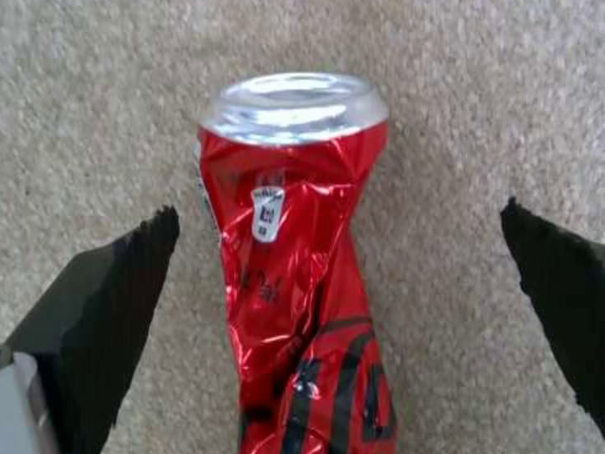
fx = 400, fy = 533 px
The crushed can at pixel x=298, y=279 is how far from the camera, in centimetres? 11.2
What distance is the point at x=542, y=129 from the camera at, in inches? 5.2
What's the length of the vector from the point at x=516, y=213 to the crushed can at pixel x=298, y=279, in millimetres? 66
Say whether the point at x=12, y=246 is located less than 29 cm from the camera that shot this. yes
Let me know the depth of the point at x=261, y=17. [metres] 0.155
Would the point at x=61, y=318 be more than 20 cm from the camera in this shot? no
